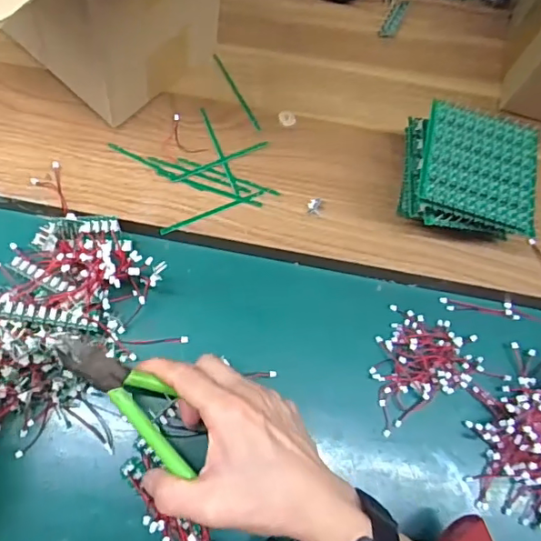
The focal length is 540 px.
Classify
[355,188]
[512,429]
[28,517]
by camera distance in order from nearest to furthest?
[28,517]
[512,429]
[355,188]

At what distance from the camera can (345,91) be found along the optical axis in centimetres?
47.8

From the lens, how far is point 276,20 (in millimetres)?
491

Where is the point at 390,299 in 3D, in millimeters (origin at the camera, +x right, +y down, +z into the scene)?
(95, 23, 440)

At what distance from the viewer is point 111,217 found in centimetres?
40.3

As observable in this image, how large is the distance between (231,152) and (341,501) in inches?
10.59

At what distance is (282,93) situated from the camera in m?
0.470

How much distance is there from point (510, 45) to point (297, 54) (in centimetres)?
19.0

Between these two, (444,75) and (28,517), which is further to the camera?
(444,75)

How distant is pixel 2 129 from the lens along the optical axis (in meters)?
0.420

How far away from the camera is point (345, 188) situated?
0.440 metres

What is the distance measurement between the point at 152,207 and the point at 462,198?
22.7cm

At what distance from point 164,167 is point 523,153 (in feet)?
0.887

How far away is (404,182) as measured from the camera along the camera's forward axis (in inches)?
16.98

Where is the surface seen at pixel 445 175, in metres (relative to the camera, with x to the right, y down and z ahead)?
(0.122, -0.067, 0.384)

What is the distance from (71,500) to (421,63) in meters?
0.456

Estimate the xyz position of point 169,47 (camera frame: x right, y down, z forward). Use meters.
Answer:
(-0.080, -0.176, 0.412)

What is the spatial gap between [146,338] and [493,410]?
265 millimetres

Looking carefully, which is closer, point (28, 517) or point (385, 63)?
point (28, 517)

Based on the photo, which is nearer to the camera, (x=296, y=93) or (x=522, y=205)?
(x=522, y=205)

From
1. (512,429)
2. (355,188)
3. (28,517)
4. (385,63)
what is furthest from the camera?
(385,63)

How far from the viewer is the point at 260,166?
438mm

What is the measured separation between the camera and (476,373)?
16.78 inches
